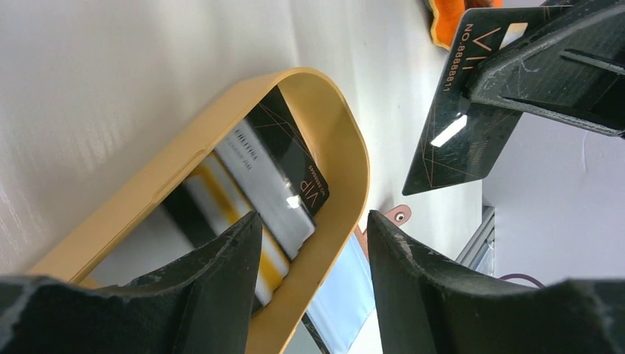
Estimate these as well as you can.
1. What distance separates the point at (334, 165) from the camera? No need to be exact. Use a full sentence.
The point at (334, 165) appears at a camera distance of 208 millimetres.
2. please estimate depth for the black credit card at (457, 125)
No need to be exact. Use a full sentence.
From the look of it, the black credit card at (457, 125) is 135 millimetres from the camera.
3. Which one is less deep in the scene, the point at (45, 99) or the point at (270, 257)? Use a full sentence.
Out of the point at (45, 99) and the point at (270, 257), closest to the camera is the point at (45, 99).
